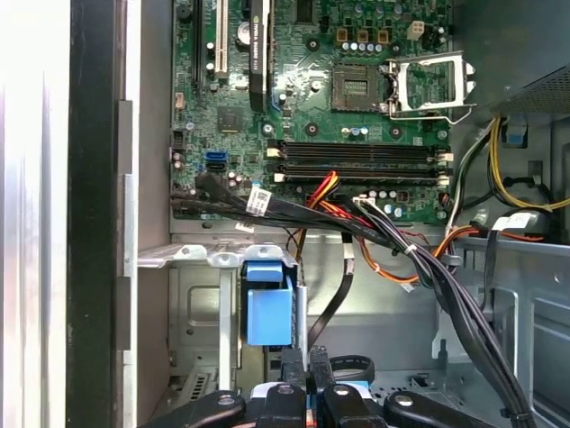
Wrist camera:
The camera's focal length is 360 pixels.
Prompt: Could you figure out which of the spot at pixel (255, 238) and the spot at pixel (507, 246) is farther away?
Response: The spot at pixel (255, 238)

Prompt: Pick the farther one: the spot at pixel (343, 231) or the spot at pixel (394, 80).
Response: The spot at pixel (394, 80)

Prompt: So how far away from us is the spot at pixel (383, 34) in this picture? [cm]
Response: Around 31 cm

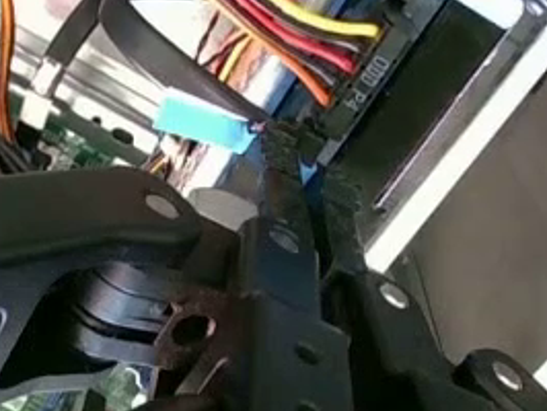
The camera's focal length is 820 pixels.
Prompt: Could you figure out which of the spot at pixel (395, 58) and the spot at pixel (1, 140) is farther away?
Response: The spot at pixel (1, 140)

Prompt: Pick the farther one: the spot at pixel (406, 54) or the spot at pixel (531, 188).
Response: The spot at pixel (531, 188)

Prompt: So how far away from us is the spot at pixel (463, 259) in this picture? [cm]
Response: Around 28 cm

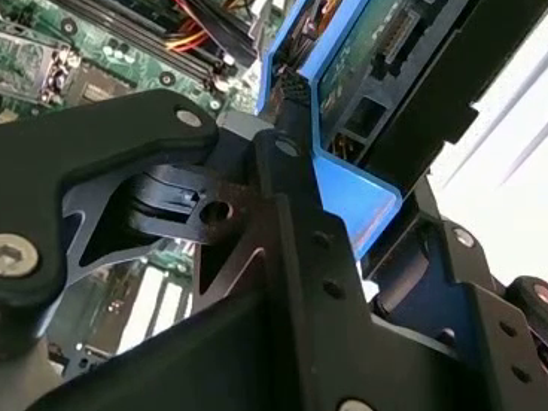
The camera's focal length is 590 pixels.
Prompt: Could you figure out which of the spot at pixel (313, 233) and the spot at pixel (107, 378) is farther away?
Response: The spot at pixel (313, 233)

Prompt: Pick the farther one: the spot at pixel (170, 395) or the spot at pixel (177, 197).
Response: The spot at pixel (177, 197)

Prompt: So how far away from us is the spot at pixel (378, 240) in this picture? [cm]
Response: Around 14 cm

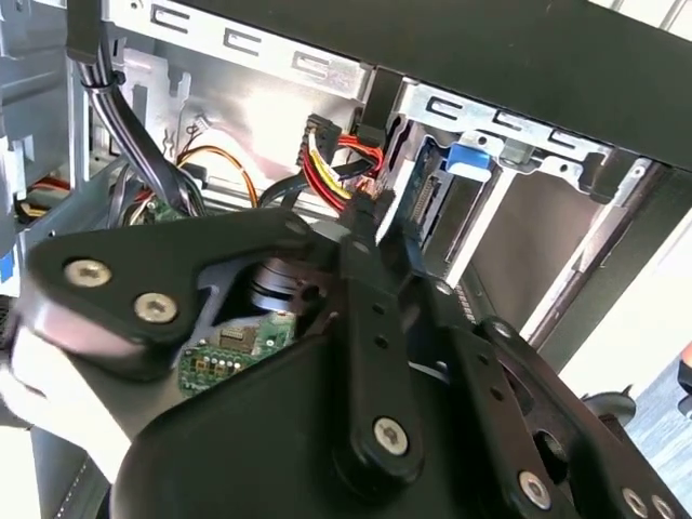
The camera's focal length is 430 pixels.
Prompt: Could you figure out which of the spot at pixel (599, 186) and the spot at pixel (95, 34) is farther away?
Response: The spot at pixel (599, 186)

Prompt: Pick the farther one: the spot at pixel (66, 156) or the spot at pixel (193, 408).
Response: The spot at pixel (66, 156)

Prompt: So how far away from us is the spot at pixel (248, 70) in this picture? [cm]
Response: Around 29 cm

